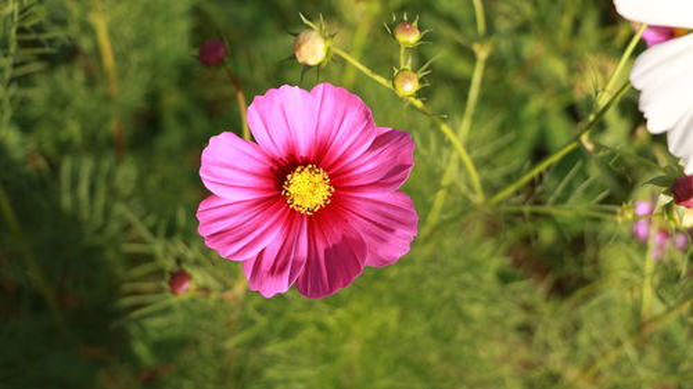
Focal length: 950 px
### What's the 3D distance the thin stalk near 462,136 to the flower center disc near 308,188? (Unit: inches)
2.9 inches

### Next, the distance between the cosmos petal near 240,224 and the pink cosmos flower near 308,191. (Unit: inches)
1.0 inches

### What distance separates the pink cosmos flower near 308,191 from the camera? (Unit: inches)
12.2 inches

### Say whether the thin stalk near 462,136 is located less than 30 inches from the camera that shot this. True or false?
true

